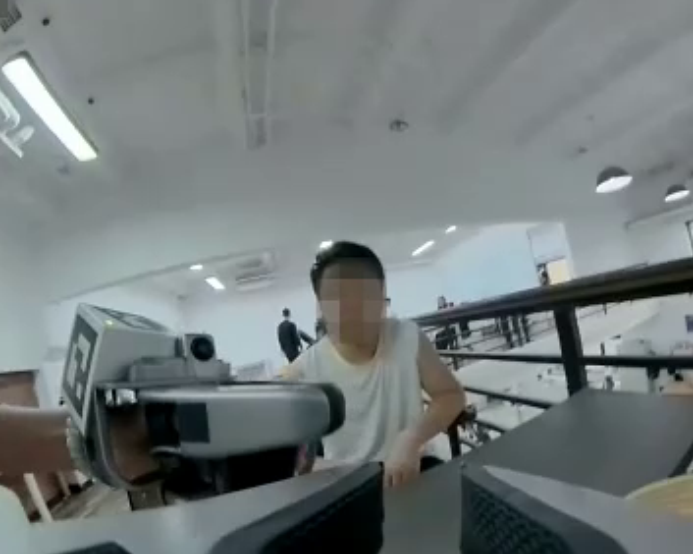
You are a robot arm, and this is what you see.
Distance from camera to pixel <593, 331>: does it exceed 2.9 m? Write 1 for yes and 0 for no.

1

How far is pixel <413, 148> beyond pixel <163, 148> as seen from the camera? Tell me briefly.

Depth difference is 0.61 m.

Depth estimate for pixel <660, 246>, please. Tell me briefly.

3.45 m.

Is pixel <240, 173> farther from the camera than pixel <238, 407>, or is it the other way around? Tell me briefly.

Pixel <240, 173> is further away.

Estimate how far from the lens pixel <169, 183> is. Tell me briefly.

Roughly 3.30 m.

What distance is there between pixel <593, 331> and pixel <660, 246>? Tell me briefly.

About 2.06 m.

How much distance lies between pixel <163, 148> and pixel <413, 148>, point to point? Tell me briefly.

approx 2.89 m

